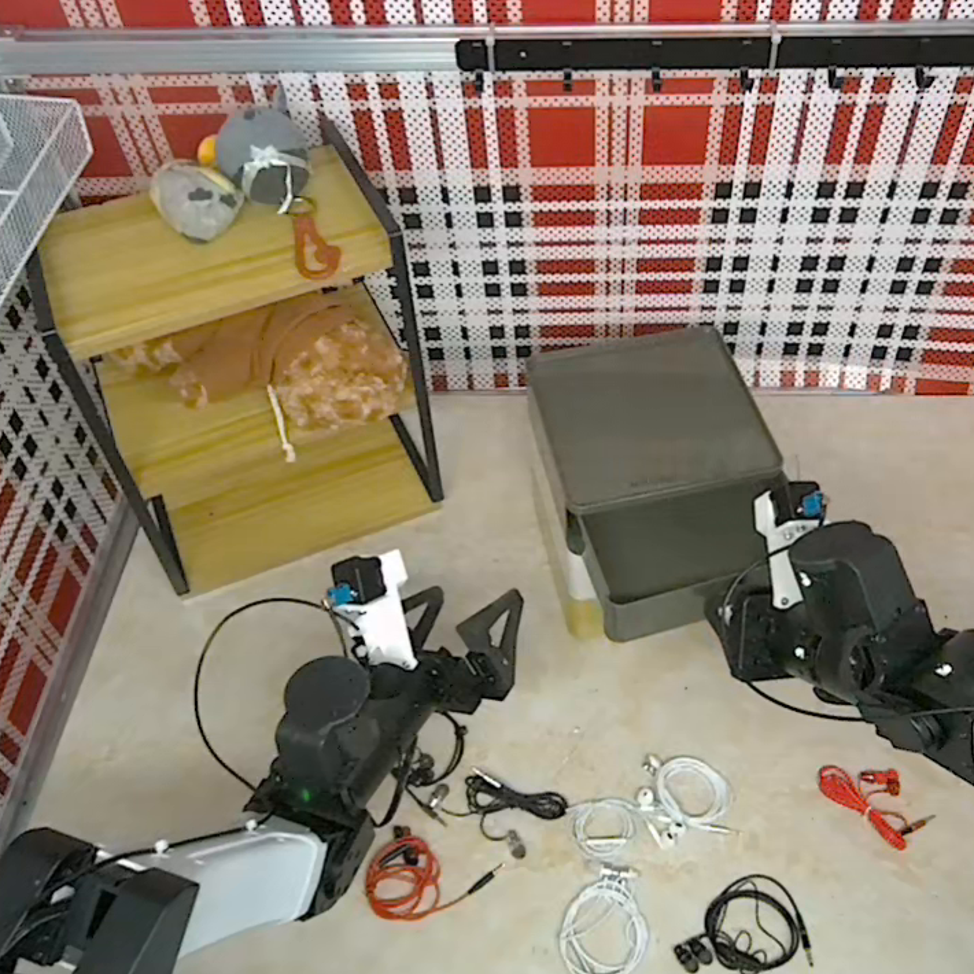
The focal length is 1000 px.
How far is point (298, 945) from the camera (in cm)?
84.3
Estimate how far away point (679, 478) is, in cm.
88.3
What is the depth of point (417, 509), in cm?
112.9
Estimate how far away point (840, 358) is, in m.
1.262
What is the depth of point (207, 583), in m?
1.067
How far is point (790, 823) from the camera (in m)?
0.909
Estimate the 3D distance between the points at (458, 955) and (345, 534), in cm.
46.3
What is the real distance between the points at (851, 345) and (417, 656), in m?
0.735
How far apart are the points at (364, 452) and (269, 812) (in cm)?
57.1
